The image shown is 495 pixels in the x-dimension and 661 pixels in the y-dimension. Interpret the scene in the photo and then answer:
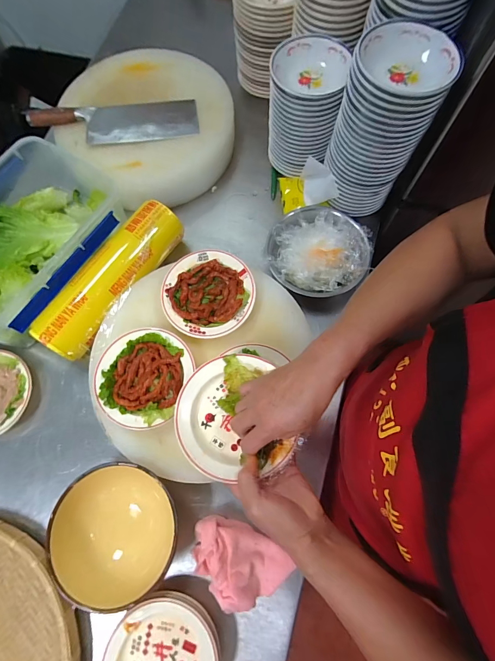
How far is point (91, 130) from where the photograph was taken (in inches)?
26.69

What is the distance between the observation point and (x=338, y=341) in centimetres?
35.5

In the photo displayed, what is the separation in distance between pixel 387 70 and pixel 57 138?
603mm

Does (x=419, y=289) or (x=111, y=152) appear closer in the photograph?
(x=419, y=289)

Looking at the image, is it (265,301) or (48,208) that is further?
(48,208)

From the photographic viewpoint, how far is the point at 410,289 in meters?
0.337

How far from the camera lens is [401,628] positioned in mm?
285

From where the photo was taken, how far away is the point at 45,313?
561mm

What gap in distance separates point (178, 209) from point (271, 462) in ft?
1.894

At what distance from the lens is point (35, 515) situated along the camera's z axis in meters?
0.543

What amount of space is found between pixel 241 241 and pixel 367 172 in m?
0.272

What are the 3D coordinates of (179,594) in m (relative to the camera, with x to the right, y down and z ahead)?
(-0.099, 0.382, 0.483)

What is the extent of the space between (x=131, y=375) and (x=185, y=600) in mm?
332

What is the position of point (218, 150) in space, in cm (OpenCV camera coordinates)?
(-6.5, -40.1, 74.1)

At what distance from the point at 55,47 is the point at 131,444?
220.8cm

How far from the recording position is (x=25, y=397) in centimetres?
57.8

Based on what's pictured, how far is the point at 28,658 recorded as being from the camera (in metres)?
0.486

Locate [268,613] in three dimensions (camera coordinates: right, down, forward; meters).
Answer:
(0.032, 0.418, 0.493)

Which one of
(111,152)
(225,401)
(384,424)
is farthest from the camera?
(111,152)

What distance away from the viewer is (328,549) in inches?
13.16

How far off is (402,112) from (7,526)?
86.4 centimetres

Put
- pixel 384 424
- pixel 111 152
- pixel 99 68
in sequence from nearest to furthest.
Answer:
pixel 384 424 < pixel 111 152 < pixel 99 68

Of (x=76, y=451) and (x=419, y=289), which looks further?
(x=76, y=451)
